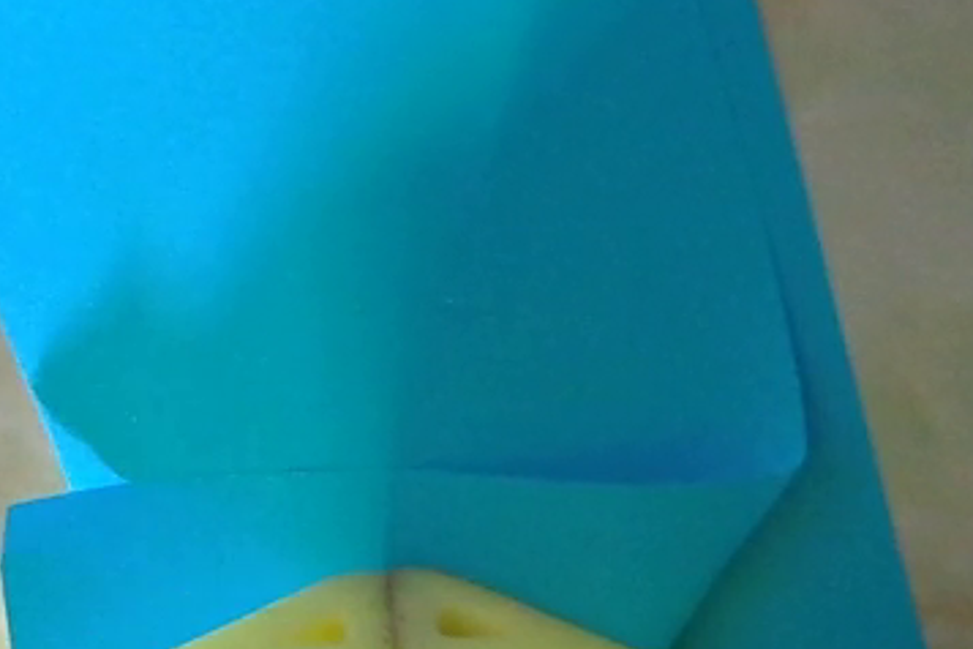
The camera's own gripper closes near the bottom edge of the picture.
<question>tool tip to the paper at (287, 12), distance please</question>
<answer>53 mm</answer>
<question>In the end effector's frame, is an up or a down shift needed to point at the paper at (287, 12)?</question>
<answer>up</answer>
